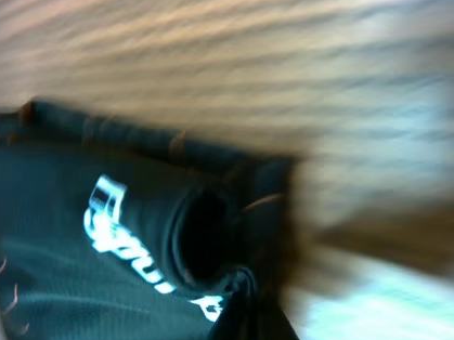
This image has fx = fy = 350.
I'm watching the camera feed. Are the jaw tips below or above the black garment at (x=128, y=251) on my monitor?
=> Below.
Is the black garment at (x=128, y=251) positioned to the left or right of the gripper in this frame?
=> Left.
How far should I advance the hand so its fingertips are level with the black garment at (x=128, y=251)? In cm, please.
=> Roughly 2.2 cm.
